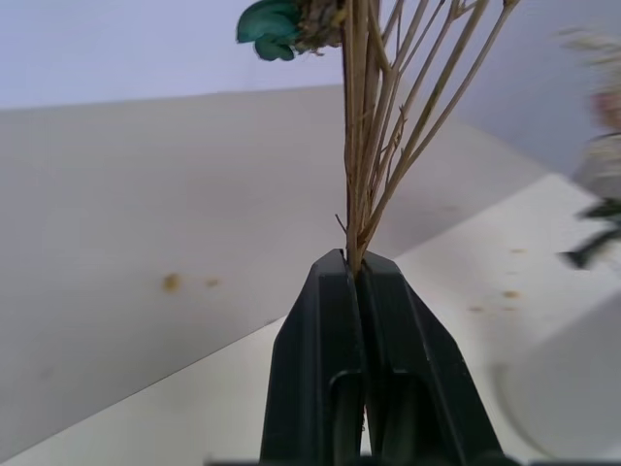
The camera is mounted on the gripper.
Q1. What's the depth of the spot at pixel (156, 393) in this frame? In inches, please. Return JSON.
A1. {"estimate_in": 9.6}

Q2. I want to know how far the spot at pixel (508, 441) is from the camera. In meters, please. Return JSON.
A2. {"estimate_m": 0.276}

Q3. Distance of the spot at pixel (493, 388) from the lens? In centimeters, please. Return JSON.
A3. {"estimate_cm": 30.1}

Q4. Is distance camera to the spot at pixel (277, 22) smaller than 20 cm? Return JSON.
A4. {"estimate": true}

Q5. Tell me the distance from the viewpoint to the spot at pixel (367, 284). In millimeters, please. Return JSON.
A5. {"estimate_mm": 76}

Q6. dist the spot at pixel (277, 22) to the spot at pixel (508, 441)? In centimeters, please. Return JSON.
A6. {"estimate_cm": 31.5}

